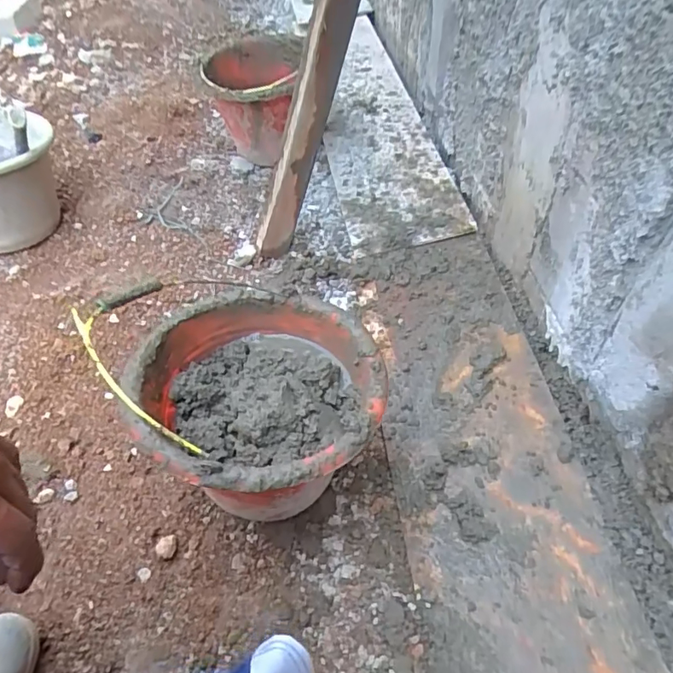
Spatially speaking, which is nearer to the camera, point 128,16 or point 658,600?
point 658,600

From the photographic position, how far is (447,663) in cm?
54.9

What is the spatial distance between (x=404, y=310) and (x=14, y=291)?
72.2 centimetres

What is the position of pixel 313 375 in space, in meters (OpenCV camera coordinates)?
(-0.028, 0.049, 0.625)

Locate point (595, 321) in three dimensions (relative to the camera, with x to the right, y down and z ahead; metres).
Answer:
(0.343, -0.019, 0.666)

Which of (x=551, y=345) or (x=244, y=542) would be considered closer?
(x=244, y=542)

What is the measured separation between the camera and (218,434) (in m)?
0.576

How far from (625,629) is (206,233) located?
92.3 centimetres

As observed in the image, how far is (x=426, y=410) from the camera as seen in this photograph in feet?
2.465

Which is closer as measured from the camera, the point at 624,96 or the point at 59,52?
the point at 624,96

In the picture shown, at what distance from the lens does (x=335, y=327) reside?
25.87 inches

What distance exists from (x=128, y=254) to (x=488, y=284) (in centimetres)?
69.6

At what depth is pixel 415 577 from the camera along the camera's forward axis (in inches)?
23.98

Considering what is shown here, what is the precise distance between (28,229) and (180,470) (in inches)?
30.41

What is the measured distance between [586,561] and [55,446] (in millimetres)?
715

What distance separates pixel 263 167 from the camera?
1.172 m

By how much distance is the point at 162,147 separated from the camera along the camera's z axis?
49.11 inches

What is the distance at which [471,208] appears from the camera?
1065 millimetres

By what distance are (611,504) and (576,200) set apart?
40.1cm

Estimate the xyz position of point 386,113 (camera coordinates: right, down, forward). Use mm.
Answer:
(136, -604, 1374)

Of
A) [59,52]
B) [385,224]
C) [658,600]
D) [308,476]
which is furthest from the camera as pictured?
[59,52]

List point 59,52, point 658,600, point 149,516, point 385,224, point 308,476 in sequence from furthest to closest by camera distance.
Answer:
point 59,52
point 385,224
point 149,516
point 658,600
point 308,476

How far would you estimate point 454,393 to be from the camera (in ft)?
2.490
